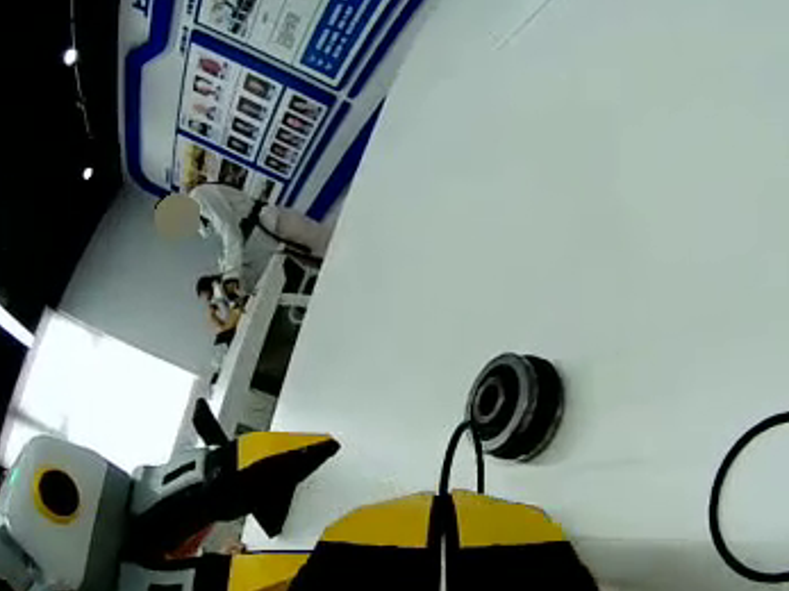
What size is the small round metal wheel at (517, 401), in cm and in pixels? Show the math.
Real size ≈ 4.1 cm
Endpoints: (492, 453), (540, 357)
Size in pixels = √((540 - 492)² + (453 - 357)²) = 107 px
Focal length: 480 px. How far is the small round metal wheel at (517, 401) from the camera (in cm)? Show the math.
Distance from the camera = focal length × real size / size in pixels = 480 × 4.1 / 107 = 18.4 cm
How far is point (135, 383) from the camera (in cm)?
337.9
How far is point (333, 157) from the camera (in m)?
3.259
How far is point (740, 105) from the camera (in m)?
0.150
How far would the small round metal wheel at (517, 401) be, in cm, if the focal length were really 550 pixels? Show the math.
Distance from the camera = focal length × real size / size in pixels = 550 × 4.1 / 107 = 21.1 cm
